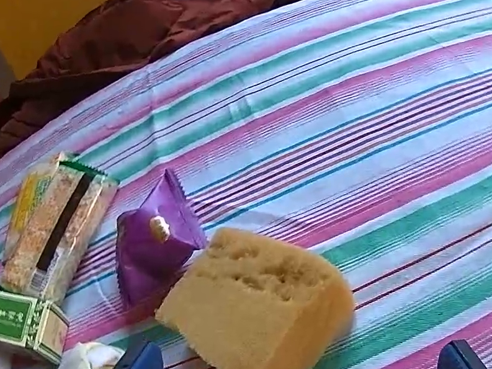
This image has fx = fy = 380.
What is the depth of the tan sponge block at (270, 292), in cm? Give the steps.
Actual span ≈ 5.7 cm
Endpoints: (212, 365), (305, 250)
Apparent span = √((305 − 212)² + (365 − 250)²) = 148 px
Depth = focal length × actual span ÷ apparent span = 380 × 5.7 ÷ 148 = 14.6 cm
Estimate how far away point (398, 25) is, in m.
0.271
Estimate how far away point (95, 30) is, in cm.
39.2
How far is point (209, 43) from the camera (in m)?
0.324
